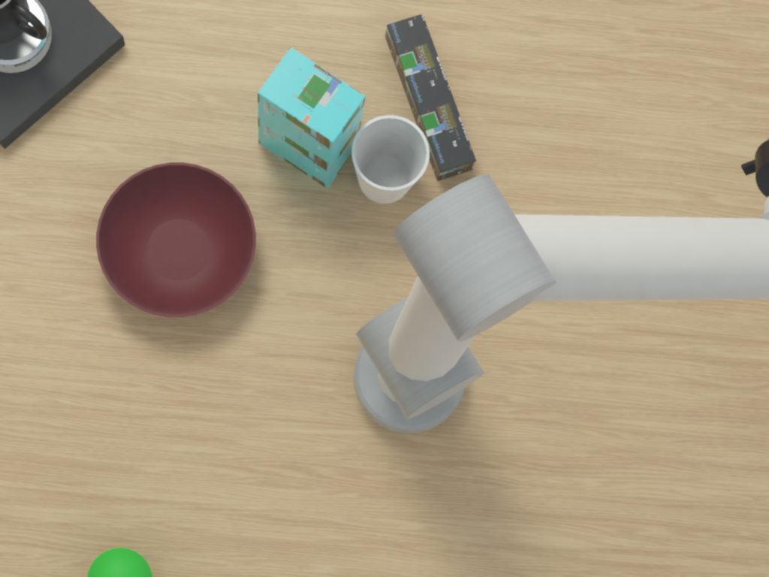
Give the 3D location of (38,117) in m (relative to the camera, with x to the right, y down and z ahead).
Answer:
(-0.374, -0.185, 2.052)

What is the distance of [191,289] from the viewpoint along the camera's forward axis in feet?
6.645

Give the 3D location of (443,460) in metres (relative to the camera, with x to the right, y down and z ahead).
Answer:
(0.063, 0.182, 2.012)

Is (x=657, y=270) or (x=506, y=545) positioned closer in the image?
(x=657, y=270)

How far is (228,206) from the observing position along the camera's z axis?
2.026 metres

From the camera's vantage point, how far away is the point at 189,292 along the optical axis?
6.636ft

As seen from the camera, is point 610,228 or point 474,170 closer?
point 610,228

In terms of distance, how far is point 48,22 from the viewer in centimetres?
201.7

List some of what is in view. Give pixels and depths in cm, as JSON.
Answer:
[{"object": "cup", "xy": [389, 157], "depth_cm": 207.1}, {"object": "box", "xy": [309, 117], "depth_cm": 188.9}]

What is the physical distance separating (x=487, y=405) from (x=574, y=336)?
0.399 feet

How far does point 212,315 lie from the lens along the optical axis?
202.8cm

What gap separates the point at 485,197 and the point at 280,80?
50.6cm

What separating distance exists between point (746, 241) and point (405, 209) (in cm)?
57.2

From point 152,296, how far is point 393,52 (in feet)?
1.235

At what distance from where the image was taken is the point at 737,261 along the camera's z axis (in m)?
1.558

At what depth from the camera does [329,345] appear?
2029 mm

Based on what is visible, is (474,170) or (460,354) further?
(474,170)

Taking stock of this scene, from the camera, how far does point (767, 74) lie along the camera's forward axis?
2.121 m
